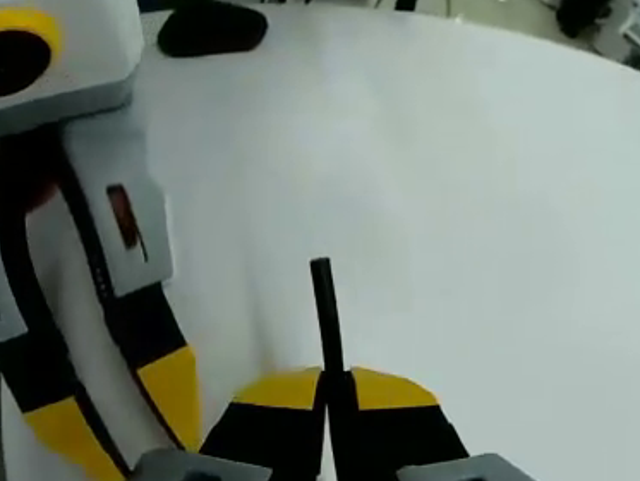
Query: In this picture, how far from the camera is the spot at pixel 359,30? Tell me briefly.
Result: About 12.8 inches from the camera.
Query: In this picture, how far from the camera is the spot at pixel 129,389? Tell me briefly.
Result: About 5.8 inches from the camera.
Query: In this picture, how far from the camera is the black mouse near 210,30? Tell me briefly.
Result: About 10.4 inches from the camera.
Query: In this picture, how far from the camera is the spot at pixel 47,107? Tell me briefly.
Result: About 2.7 inches from the camera.
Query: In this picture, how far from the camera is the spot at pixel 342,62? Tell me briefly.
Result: About 11.4 inches from the camera.
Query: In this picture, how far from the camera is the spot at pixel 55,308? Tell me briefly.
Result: About 6.2 inches from the camera.
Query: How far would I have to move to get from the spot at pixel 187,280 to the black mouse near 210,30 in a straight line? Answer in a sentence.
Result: They're about 8.7 inches apart.
